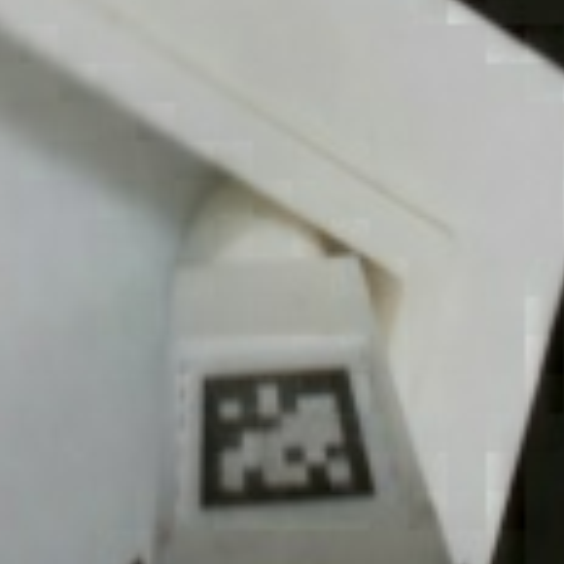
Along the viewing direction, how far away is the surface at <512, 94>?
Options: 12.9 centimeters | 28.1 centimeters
12.9 centimeters
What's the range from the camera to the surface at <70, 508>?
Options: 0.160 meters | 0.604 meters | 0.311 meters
0.160 meters
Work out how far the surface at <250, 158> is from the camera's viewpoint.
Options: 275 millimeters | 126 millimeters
126 millimeters
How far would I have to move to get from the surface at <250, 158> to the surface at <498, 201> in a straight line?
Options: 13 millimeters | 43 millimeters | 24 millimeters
43 millimeters
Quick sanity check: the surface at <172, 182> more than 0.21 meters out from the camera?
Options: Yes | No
No
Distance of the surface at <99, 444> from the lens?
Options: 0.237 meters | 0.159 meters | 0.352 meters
0.159 meters
